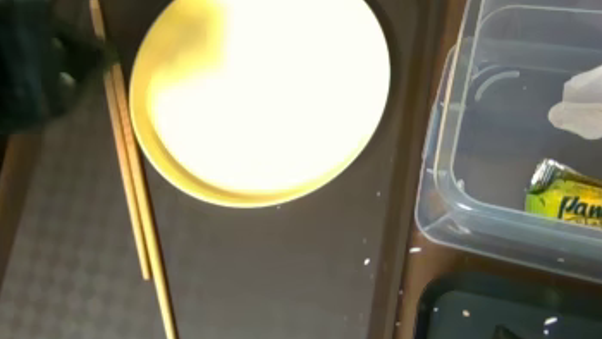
please estimate depth for the spot at pixel (x=270, y=154)

Approximately 397 mm.

What's the depth of the spot at pixel (x=40, y=76) in this frame?

Approximately 257 mm.

Distance of the spot at pixel (x=325, y=107) from the lens?

Approximately 400 mm.

Is the spot at pixel (x=305, y=145) out past 900 mm from the camera? Reply YES or NO.

NO.

Depth estimate for the spot at pixel (x=212, y=38), please.

Approximately 422 mm.

In this image, is the spot at pixel (x=105, y=123) over 900 mm away from the camera? Reply YES or NO.

NO.

